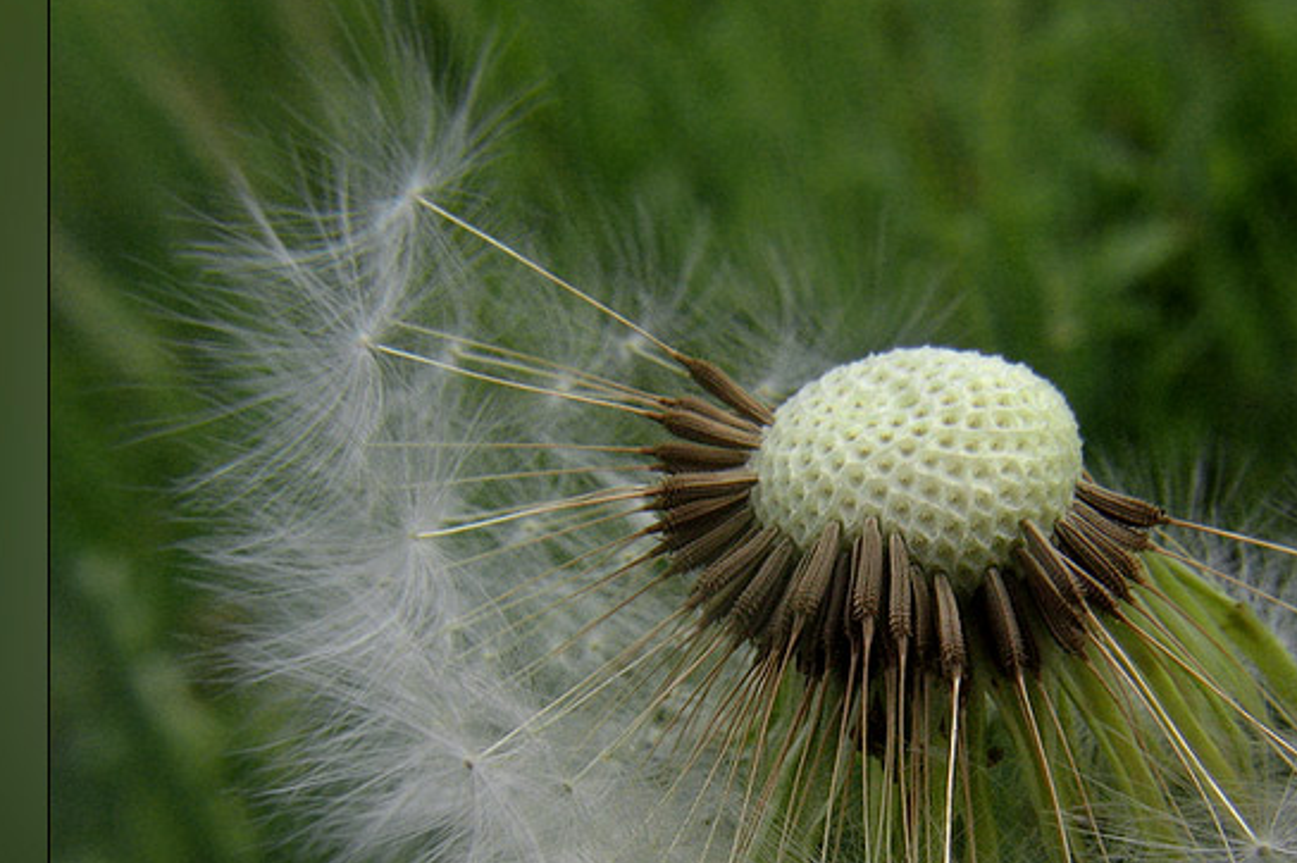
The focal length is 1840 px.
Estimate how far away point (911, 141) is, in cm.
8.7
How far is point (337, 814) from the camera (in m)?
0.08
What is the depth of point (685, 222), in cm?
8.5
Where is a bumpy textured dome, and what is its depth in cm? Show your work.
Location: (921, 456)
Edge pixels: (752, 461), (1078, 456)
Size in the image = √((1078 − 752)² + (461 − 456)²) = 326 px
Real size ≈ 1.1 cm
Distance = focal length × real size / size in the image = 1840 × 1.1 / 326 = 6.2 cm
